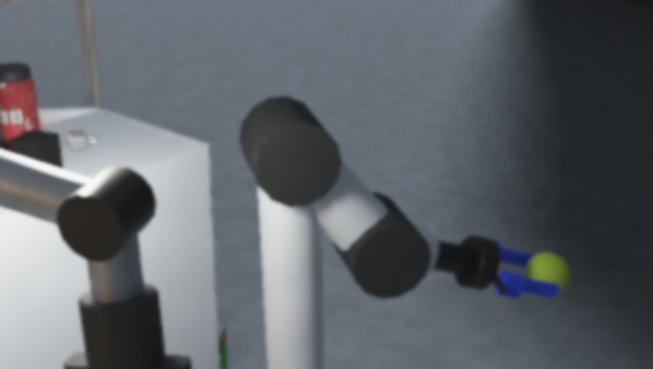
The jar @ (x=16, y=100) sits 113 centimeters from the camera.
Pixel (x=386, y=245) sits 105 centimeters from the camera.
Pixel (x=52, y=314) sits 107 centimeters from the camera.
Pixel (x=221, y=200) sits 231 centimeters from the camera.
